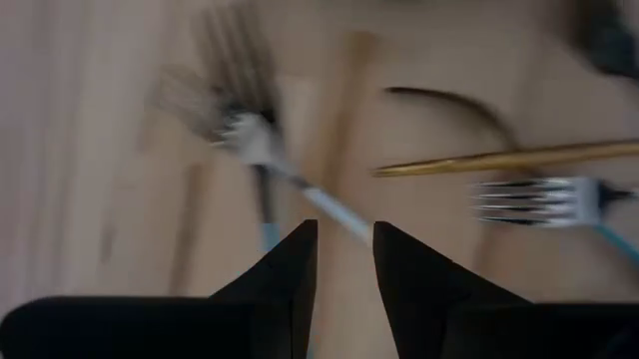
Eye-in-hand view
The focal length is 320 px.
Depth estimate for point (188, 277), please. Round it. Reply in plain English. The depth is 0.17 metres.
Depth estimate for the blue fork at (333, 208), please. Round it. Reply in plain English. The depth is 0.16 metres.
Depth estimate for point (538, 253), please. Round it. Reply in plain English. The depth is 0.16 metres.
Depth estimate for point (425, 113), please. Round it. Reply in plain English. The depth is 0.15 metres.
Depth estimate for point (552, 175), please. Round it. Reply in plain English. The depth is 0.15 metres.
Depth estimate for point (302, 89), please. Round it. Reply in plain English. The depth is 0.15 metres.
Find the distance between the blue fork at (333, 208) and point (104, 237). Round it. Reply in plain English. About 0.12 metres, straight-line.
How much distance separates the camera from point (104, 237)? Round it. Reply in plain English. 0.16 metres or so.
